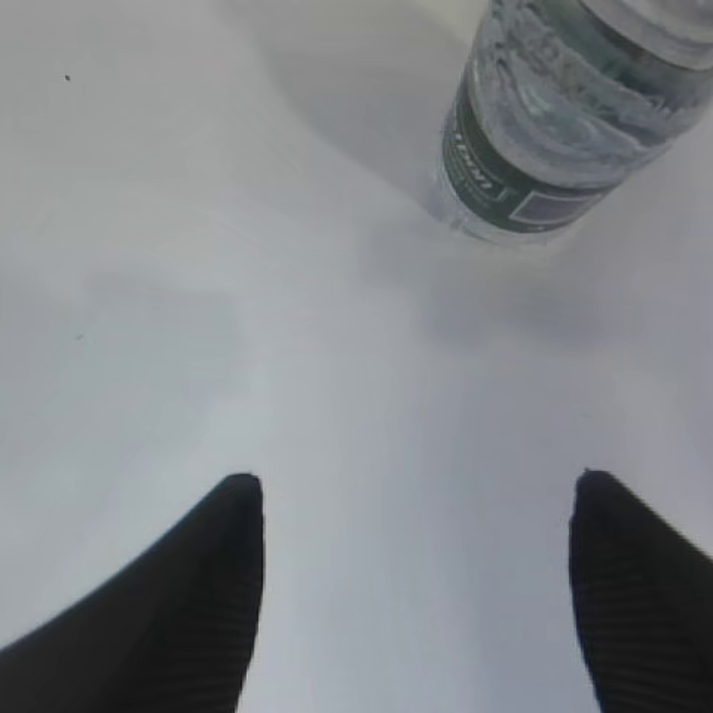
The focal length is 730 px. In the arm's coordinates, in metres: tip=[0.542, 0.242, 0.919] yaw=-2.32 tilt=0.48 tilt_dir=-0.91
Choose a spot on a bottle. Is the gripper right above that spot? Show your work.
Bottle: pixel (577, 92)
Spot straight below the gripper: (378, 461)
Offset right in the image ≈ 0.036 m
Offset up in the image ≈ 0.085 m
Image right, in the arm's axes = (cos(yaw), sin(yaw)) = (cos(-2.32), sin(-2.32)) = (-0.681, -0.732)
Image up, in the arm's axes = (-sin(yaw), cos(yaw)) = (0.732, -0.681)
Move = offset right × image right + offset up × image up = 0.036 × (-0.681, -0.732) + 0.085 × (0.732, -0.681) = (0.038, -0.084) m
Target = tip + move = (0.542, 0.242) + (0.038, -0.084) = (0.580, 0.158) m
Distance to move = √(0.038² + (-0.084)²) = 0.092 m
Lined up (within 0.02 m)? 0.092 ≥ 0.02, so no
